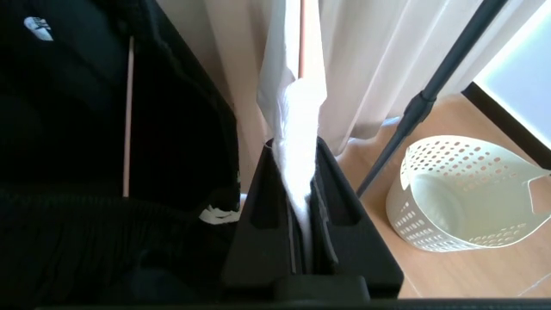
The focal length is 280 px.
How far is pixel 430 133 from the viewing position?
4.316 feet

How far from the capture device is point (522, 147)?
1257 mm

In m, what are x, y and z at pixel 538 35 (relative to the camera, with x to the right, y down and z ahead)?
(1.016, -0.471, 1.062)

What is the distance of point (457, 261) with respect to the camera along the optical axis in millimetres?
1062

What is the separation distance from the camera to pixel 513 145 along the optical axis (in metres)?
1.261

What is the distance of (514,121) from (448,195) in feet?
1.649

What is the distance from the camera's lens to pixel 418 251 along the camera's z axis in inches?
42.83

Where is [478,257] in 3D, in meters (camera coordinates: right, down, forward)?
(0.785, 0.387, 1.064)

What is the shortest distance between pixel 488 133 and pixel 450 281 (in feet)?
2.405

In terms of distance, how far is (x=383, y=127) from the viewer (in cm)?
134.9

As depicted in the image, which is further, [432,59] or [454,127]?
[454,127]

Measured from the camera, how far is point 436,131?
131.9 cm

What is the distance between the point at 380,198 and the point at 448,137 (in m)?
0.375

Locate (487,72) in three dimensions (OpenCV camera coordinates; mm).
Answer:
(1003, -400, 1294)

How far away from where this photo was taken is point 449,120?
53.16 inches

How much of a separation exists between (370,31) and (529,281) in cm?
108.9

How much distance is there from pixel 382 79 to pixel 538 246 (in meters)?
0.920

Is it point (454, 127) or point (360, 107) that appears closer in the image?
point (360, 107)

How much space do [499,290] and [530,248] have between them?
0.229 meters

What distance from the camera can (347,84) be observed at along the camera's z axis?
0.846 metres
